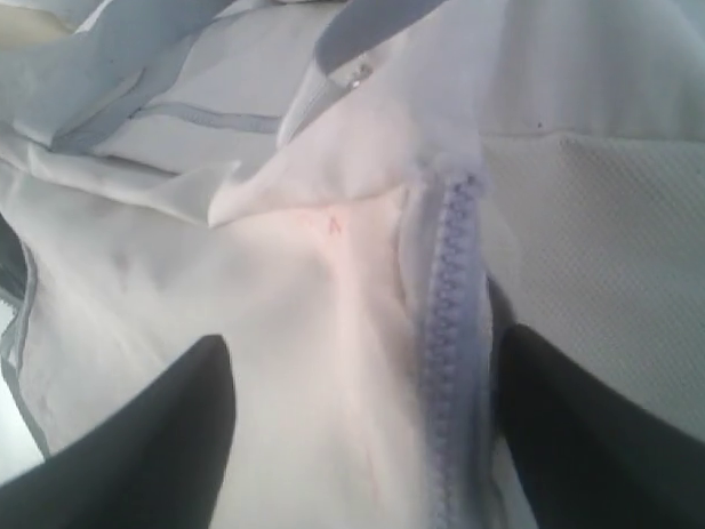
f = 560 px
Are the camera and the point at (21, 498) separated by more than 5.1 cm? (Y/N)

Y

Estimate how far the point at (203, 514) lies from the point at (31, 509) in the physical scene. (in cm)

around 4.4 cm

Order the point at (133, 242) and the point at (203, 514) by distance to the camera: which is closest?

the point at (203, 514)

